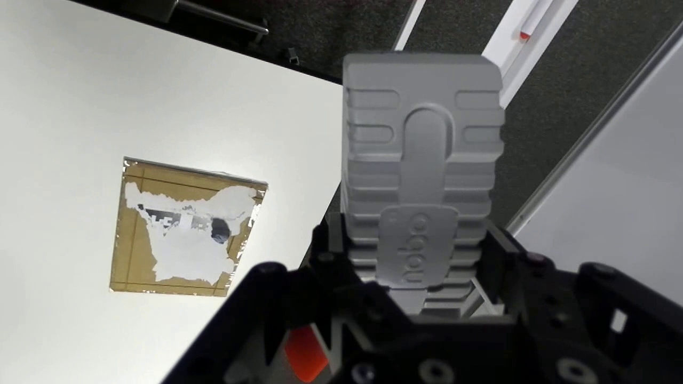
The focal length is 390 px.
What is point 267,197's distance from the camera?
61.8cm

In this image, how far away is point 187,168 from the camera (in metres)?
0.55

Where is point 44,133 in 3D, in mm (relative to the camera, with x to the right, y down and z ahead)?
(-367, -75, 481)

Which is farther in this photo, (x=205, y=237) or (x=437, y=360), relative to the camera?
(x=205, y=237)

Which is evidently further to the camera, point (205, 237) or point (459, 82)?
point (205, 237)

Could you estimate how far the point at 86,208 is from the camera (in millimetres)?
557

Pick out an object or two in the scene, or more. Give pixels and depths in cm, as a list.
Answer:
- ridged grey nobo whiteboard eraser (424, 160): 13.7 cm
- white table (58, 224): 56.4 cm
- brown panel (184, 242): 63.3 cm

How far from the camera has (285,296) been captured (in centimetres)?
12.0

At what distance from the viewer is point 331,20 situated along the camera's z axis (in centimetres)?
119.9

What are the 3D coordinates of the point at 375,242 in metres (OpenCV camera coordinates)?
(0.012, 0.018, 0.148)

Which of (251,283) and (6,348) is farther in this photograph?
(6,348)

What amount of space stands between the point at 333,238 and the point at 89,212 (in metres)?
0.55

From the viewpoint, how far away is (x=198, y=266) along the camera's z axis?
676 millimetres

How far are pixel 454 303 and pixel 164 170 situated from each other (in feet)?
1.61

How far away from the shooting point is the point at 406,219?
0.14 m

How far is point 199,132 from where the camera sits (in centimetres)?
52.6

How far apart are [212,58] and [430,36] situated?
3.266ft
